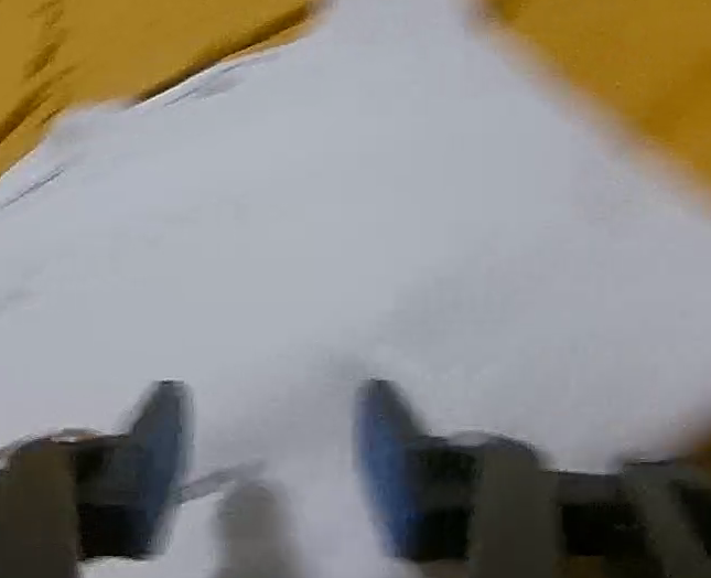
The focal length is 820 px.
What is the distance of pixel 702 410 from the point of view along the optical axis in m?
0.130

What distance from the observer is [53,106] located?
0.485 m

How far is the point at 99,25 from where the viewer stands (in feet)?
1.823

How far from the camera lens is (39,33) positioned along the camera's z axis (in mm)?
613

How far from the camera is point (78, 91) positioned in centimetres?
48.1

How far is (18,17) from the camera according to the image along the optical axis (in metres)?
0.684
